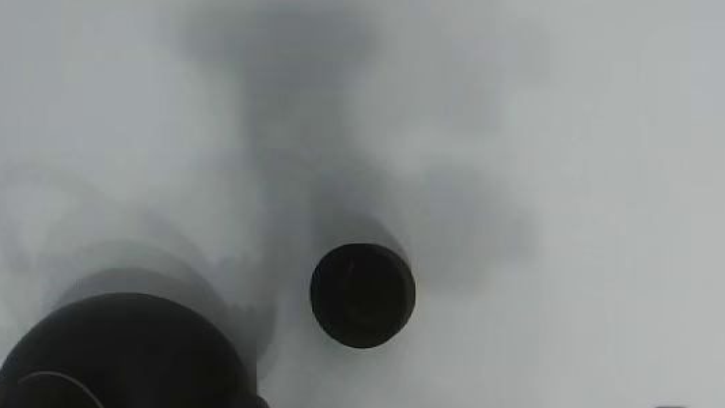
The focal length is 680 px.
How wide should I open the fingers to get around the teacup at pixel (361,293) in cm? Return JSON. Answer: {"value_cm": 4.9}
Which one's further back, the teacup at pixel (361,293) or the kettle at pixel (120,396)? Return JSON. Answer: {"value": "teacup"}
